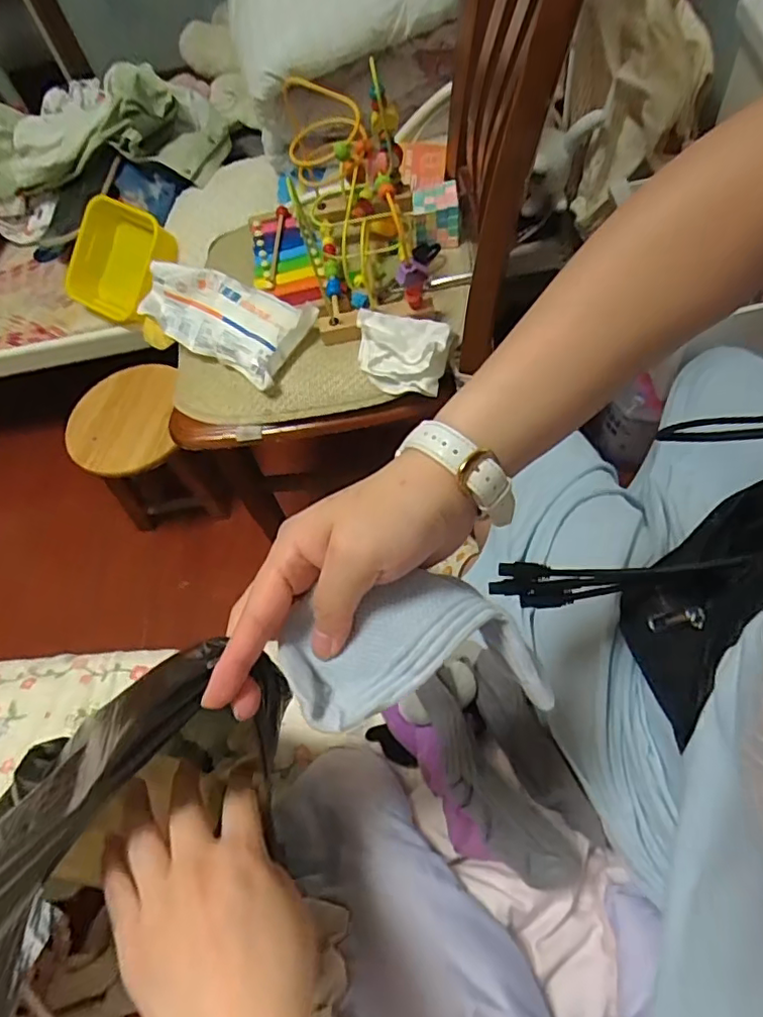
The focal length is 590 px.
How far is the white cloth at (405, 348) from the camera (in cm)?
71.2
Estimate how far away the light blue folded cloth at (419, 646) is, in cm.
26.7
